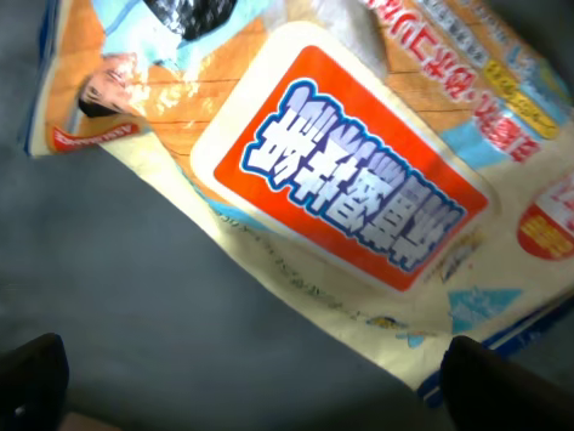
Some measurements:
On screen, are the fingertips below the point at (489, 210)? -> yes
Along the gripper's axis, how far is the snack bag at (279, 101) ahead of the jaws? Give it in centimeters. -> 3
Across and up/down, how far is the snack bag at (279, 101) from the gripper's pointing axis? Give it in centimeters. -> right 1 and up 6
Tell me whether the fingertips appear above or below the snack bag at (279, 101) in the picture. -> below
